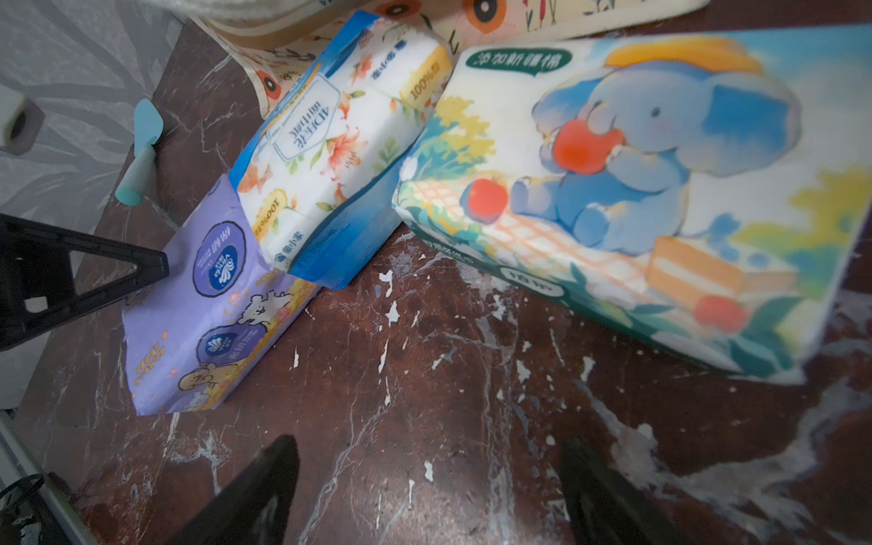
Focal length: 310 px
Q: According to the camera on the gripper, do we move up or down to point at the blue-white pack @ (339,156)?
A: Up.
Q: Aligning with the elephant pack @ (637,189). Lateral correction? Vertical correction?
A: Right: 6.3 centimeters, then up: 6.8 centimeters.
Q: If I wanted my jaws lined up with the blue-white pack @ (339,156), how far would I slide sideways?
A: Left: 4.3 centimeters.
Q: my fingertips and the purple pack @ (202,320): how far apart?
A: 16.2 centimeters.
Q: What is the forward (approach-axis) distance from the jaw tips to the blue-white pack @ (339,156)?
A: 9.4 centimeters.
